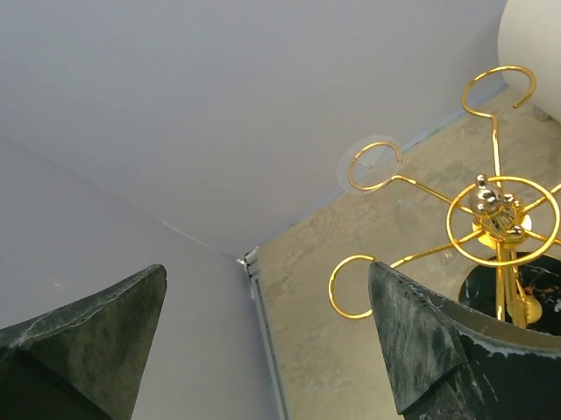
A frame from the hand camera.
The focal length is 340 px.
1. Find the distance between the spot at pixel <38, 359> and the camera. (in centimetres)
About 7.0 centimetres.
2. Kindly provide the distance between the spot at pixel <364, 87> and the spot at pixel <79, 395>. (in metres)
About 0.563 metres.
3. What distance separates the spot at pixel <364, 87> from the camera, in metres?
About 0.554 metres.
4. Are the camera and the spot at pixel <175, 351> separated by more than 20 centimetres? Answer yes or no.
Yes.
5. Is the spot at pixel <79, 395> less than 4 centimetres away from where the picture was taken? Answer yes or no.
No.
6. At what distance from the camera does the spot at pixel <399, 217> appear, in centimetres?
About 59.8 centimetres.
